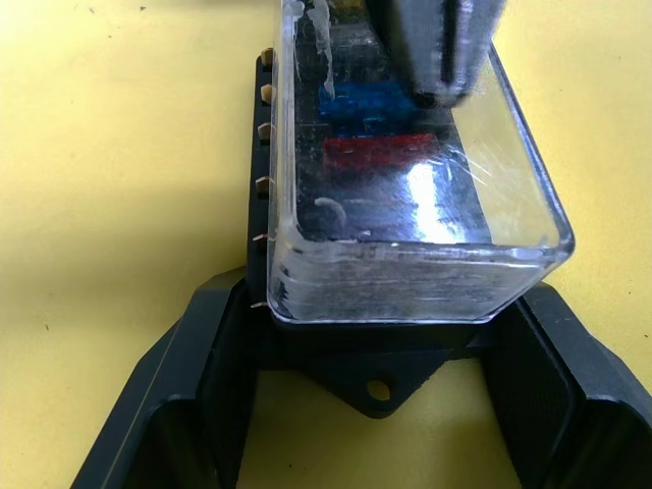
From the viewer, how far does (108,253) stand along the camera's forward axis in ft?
0.33

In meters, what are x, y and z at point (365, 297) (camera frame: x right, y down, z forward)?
(0.006, 0.009, 0.062)

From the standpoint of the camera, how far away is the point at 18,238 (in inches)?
4.14

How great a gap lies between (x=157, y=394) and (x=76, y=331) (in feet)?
0.15

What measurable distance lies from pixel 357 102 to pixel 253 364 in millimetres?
51

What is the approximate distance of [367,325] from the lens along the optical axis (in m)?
0.07

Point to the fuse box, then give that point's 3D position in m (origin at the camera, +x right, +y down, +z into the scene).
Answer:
(383, 357), at (0.011, 0.021, 0.074)

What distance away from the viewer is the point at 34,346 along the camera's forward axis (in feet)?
0.29

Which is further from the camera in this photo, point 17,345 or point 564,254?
point 17,345

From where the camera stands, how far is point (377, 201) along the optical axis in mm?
60

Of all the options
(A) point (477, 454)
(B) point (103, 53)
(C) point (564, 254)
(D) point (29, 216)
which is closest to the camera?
(C) point (564, 254)

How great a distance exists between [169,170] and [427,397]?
89 millimetres

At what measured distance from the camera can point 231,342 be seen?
67mm

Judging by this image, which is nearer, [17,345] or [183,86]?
[17,345]

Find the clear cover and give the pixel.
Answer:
[408, 193]

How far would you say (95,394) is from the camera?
8.2cm

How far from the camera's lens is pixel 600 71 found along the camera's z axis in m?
0.13

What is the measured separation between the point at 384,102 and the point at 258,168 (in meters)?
0.03

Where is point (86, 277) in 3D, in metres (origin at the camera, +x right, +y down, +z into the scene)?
(-0.059, 0.009, 0.098)
